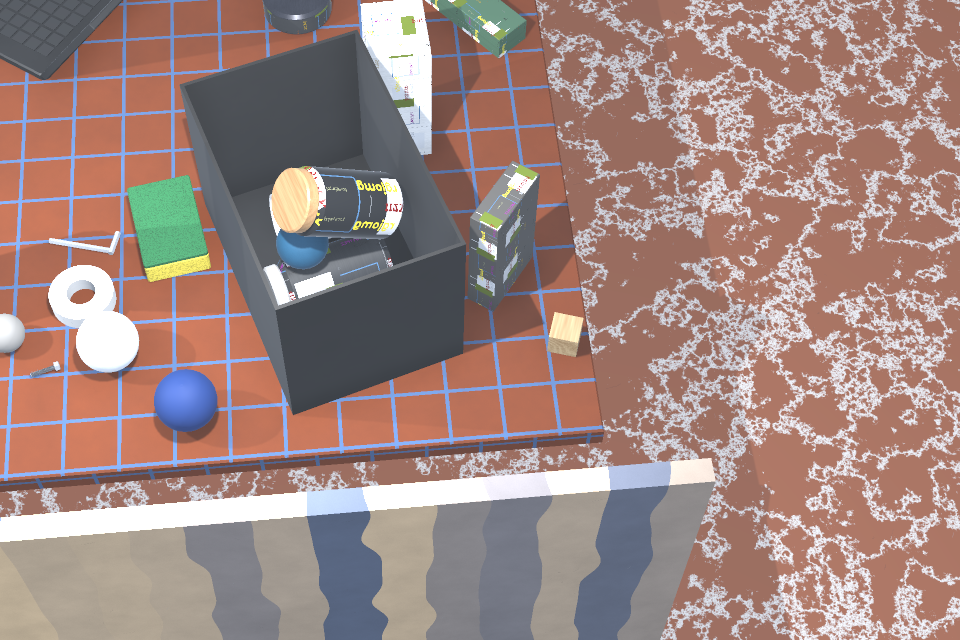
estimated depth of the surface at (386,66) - 1.77 m
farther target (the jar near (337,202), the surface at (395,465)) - the surface at (395,465)
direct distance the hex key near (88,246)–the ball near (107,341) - 0.17 m
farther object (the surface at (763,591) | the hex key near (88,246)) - the surface at (763,591)
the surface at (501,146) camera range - 1.93 m
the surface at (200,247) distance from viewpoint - 1.80 m
